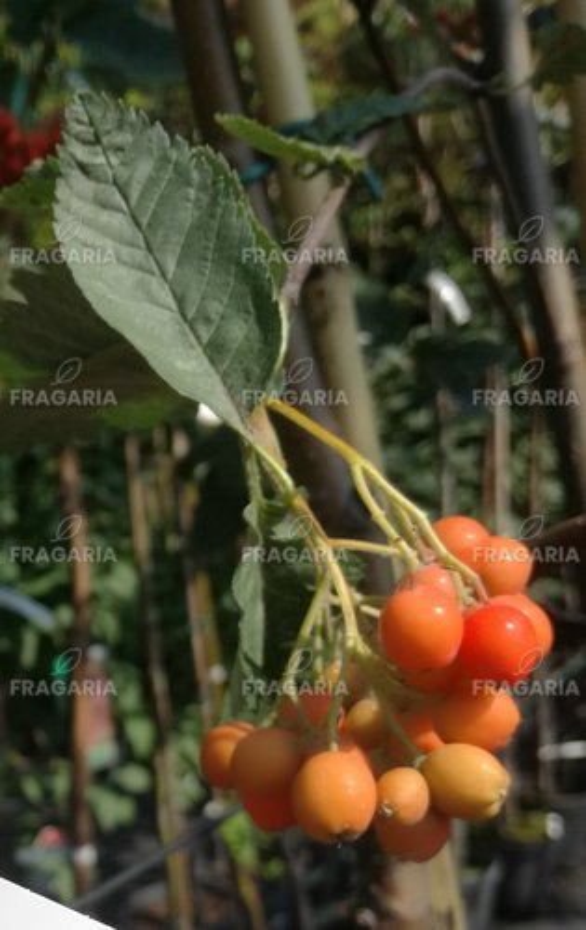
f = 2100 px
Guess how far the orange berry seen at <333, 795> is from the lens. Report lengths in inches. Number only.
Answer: 11.1
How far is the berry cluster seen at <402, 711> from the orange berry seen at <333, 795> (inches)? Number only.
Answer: 0.8
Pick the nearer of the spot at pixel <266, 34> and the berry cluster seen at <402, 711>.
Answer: berry cluster seen at <402, 711>
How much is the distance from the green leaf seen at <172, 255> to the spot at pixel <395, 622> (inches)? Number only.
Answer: 2.4
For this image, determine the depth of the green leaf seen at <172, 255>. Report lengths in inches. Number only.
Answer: 11.5
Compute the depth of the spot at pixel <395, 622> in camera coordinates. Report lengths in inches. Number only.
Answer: 11.1
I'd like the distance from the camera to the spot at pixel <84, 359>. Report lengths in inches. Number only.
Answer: 12.0
